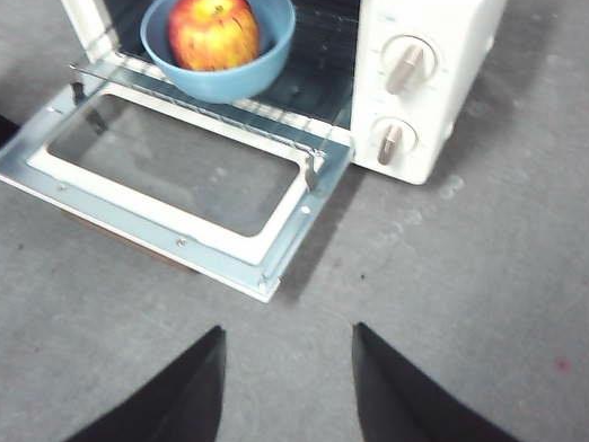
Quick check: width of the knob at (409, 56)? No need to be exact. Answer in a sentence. I'd estimate 4 cm.
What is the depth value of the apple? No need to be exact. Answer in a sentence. I'd estimate 39 cm.
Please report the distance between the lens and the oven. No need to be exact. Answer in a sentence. The oven sits about 48 cm away.
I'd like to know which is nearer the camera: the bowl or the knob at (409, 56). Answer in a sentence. I'd say the knob.
